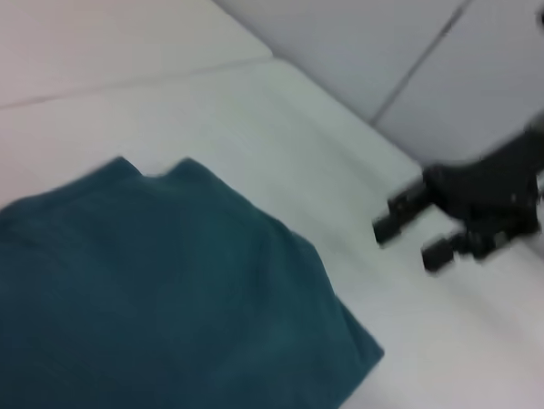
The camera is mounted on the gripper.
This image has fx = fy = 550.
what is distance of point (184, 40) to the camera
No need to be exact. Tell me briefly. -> About 0.72 metres.
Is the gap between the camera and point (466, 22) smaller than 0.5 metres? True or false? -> false
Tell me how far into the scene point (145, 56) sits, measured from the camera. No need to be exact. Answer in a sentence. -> It's roughly 0.63 metres from the lens.
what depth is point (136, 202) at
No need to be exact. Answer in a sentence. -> Point (136, 202) sits about 0.43 metres away.
